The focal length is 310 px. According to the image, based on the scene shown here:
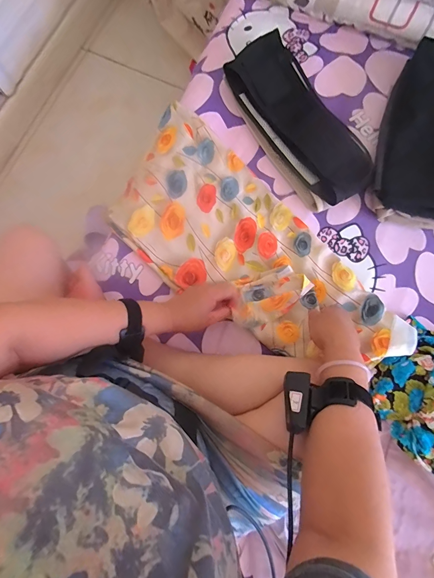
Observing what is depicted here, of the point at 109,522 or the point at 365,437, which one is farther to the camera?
the point at 365,437

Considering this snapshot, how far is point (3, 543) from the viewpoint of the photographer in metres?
0.167

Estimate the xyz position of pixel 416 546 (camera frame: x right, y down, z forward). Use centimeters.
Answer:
(29.6, 38.3, 45.8)

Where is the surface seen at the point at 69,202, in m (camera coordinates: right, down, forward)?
(-0.529, -0.309, 1.104)

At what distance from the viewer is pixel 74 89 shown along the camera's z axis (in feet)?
3.861

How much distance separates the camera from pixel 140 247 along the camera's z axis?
581mm

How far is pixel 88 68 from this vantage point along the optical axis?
46.75 inches

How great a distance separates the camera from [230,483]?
39.6 centimetres

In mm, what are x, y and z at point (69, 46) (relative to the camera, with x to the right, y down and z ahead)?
(-535, -883, 1122)

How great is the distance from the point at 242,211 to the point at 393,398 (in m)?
0.411

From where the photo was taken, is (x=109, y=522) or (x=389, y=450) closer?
(x=109, y=522)

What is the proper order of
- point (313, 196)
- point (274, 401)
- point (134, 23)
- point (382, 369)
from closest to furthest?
point (274, 401)
point (382, 369)
point (313, 196)
point (134, 23)

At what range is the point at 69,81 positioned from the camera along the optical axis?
115.9cm

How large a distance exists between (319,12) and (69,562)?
0.935m

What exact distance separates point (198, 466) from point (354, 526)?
149 millimetres

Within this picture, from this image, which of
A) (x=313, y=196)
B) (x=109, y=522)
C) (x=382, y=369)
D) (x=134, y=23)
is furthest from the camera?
(x=134, y=23)

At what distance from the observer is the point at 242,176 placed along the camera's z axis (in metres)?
0.607

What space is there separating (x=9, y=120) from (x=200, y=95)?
78.7cm

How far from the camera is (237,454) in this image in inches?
15.31

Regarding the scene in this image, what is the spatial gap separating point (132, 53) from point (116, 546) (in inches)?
61.41

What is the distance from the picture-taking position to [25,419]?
22.4cm

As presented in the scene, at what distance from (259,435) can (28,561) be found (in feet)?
0.871
